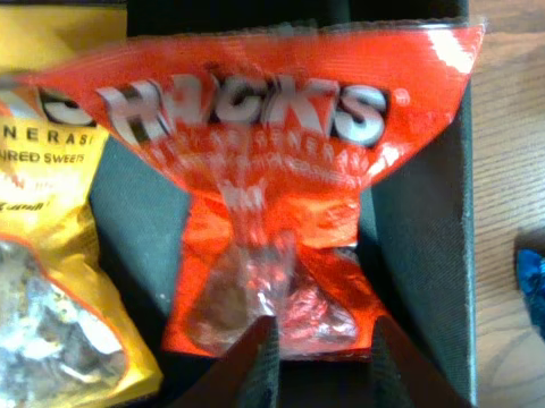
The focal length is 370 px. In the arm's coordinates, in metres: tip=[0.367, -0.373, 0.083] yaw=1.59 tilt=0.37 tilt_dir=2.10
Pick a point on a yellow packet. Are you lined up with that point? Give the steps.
Yellow packet: pixel (52, 351)
Spot straight below the gripper: (285, 271)
Gap right in the image ~ -0.075 m
Gap up in the image ~ -0.021 m
Image right, in the arm's axes = (cos(yaw), sin(yaw)) = (cos(1.59), sin(1.59)) = (-0.019, 1.000)
Image up, in the arm's axes = (-sin(yaw), cos(yaw)) = (-1.000, -0.019)
Move = gap right * image right + gap up * image up = -0.075 * (-0.019, 1.000) + (-0.021) * (-1.000, -0.019) = (0.022, -0.075) m
Target = tip + move = (0.367, -0.373) + (0.022, -0.075) = (0.389, -0.448) m
Length of the move = sqrt(0.022**2 + (-0.075)**2) = 0.078 m
Lined up (within 0.02 m)? 0.078 >= 0.02, so no
